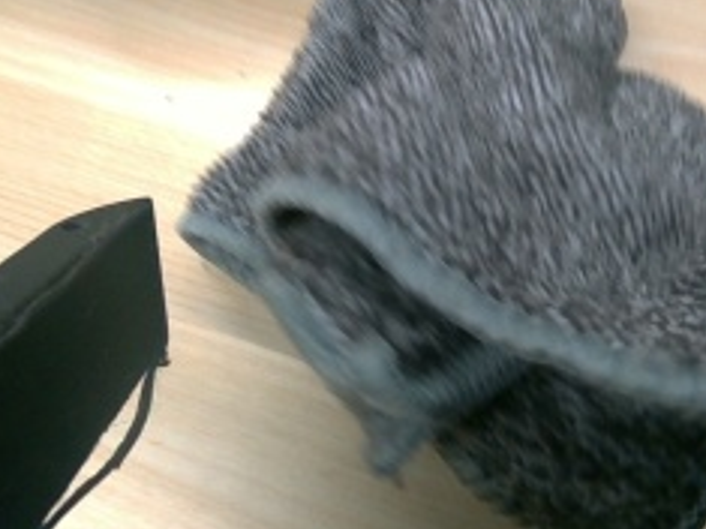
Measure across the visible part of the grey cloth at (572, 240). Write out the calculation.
True size ≈ 11.4 cm
Opposite edges: (370, 461), (699, 102)
Apparent size = sqrt((699 - 370)^2 + (461 - 102)^2) = 487 px
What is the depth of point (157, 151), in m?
0.183
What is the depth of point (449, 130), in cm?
12.9
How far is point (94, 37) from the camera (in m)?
0.203
